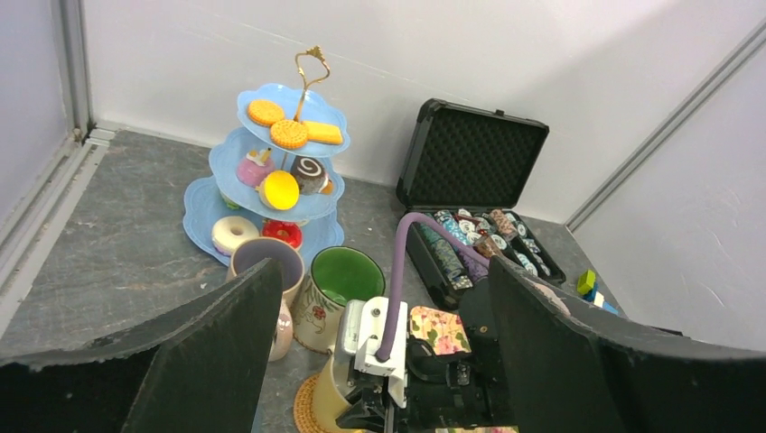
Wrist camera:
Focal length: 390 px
Query: If you stood opposite the camera facing the lens, which side is the small beige cup located at (x=259, y=248) on, right or left?
Result: right
Query: If a spotlight crossed the photo starting at the right edge, would it light the small beige cup located at (x=259, y=248) before or after lighting the centre?
Result: after
